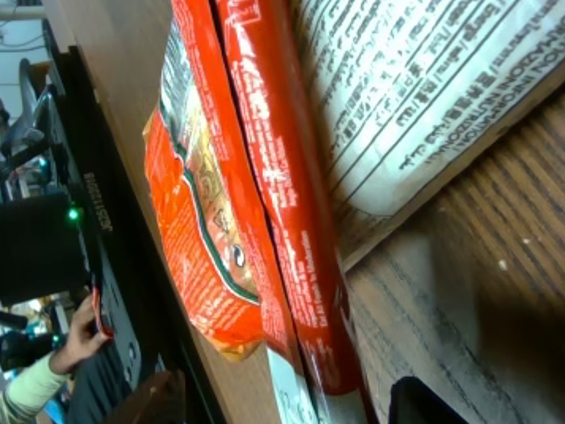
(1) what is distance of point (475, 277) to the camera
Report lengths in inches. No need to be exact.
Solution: 4 in
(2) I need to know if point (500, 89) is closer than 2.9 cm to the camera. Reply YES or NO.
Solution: NO
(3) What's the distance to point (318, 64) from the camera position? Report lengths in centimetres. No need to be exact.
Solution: 8 cm
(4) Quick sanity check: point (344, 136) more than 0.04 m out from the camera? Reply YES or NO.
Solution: YES
